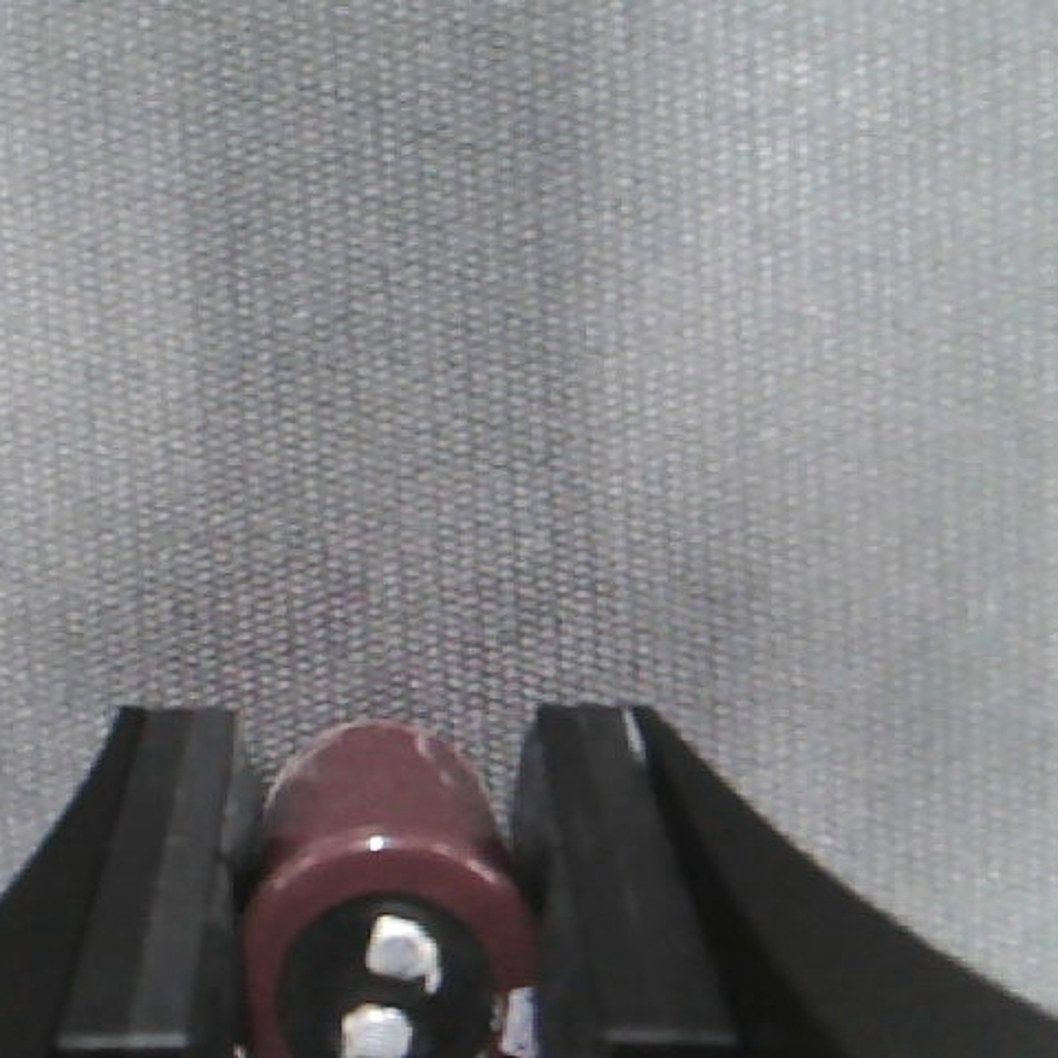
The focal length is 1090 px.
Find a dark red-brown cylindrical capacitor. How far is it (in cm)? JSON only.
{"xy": [391, 926], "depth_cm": 9.2}
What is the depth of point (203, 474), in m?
0.149
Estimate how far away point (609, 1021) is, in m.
0.070
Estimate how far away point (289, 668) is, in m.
0.150
